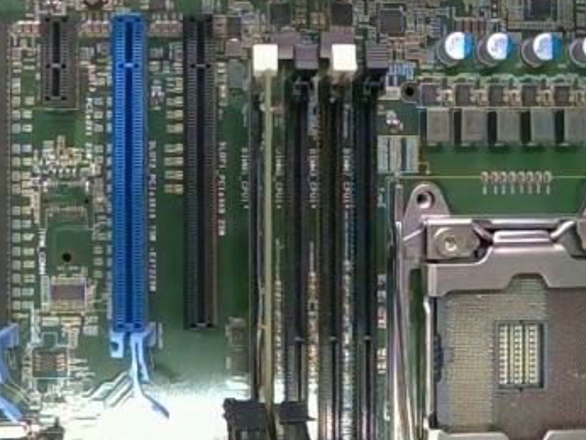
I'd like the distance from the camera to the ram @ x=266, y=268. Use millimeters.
199 mm, roughly.
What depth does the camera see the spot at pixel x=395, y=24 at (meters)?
0.203 m.
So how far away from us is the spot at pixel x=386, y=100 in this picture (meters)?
0.204 m from the camera.
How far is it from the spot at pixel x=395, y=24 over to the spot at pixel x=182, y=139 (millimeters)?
Around 74 mm.
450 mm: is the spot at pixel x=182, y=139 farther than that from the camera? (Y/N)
N
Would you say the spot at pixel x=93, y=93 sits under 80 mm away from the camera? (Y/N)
N
